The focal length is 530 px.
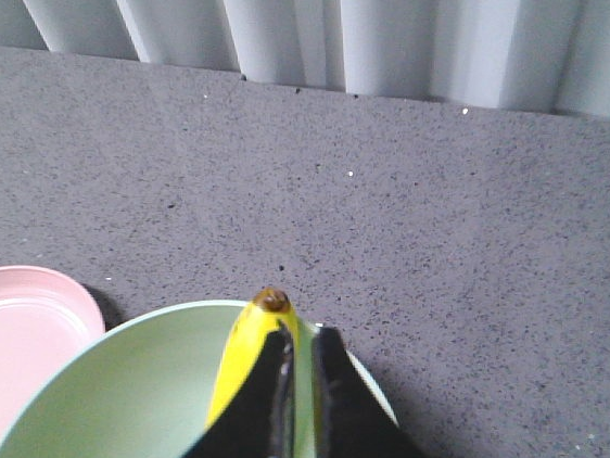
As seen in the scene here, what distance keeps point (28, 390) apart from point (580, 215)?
1.384 feet

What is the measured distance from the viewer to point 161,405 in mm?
309

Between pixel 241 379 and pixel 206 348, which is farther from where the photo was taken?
pixel 206 348

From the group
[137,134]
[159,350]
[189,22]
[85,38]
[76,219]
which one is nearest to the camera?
[159,350]

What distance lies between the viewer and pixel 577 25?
465 mm

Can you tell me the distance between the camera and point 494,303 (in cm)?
37.5

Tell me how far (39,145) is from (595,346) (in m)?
0.535

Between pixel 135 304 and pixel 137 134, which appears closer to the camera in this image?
pixel 135 304

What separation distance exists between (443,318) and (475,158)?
0.167 m

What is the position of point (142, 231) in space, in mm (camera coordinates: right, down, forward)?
(-140, 2, 458)

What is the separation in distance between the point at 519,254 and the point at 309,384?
0.888 feet

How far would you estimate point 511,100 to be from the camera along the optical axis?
51.0cm

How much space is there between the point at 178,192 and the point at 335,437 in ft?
1.416

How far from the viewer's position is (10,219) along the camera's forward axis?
19.17 inches

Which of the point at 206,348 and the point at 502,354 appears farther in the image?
the point at 502,354

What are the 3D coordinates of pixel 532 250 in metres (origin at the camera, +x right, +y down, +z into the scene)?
(0.169, 0.016, 0.401)

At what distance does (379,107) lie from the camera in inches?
20.99

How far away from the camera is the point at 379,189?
460 mm

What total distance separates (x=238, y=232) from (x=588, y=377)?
270mm

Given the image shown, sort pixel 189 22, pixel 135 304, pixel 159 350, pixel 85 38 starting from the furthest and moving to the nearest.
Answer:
1. pixel 85 38
2. pixel 189 22
3. pixel 135 304
4. pixel 159 350

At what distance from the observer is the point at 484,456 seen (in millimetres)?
311

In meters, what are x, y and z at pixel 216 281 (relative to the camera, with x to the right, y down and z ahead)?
(-0.069, 0.041, 0.413)

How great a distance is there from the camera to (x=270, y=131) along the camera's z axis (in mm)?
528
